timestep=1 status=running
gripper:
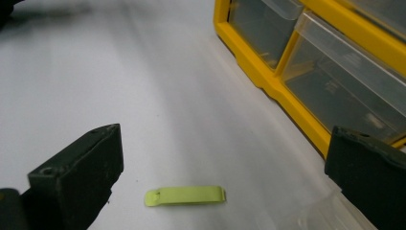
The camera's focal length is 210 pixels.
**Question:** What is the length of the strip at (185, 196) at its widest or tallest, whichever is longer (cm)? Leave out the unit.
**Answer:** 7.0

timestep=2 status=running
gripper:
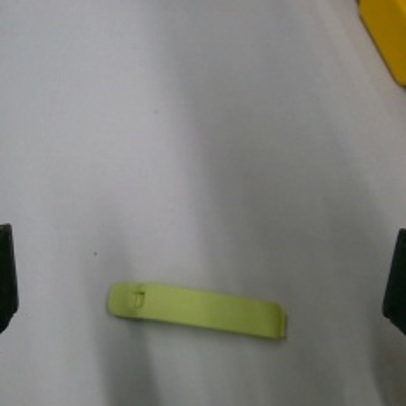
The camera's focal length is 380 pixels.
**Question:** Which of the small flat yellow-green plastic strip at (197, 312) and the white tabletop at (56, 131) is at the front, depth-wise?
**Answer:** small flat yellow-green plastic strip

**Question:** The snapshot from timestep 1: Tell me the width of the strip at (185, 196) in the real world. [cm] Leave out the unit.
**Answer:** 1.4

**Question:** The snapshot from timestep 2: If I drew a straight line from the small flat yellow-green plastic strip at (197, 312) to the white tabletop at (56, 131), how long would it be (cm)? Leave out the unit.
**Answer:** 10.1

